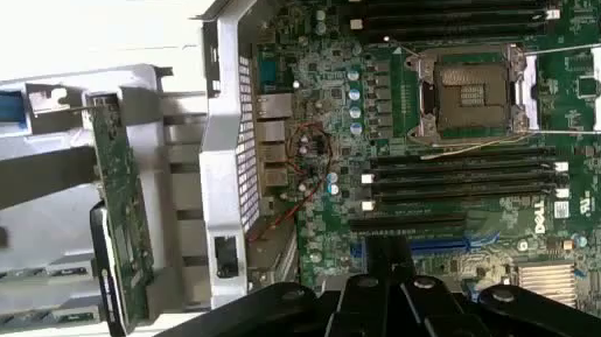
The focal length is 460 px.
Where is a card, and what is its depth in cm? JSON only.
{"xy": [123, 201], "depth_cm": 32.7}
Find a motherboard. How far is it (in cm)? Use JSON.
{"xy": [468, 105], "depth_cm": 36.0}
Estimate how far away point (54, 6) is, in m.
0.374
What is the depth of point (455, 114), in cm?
36.0
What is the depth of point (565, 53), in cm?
36.2
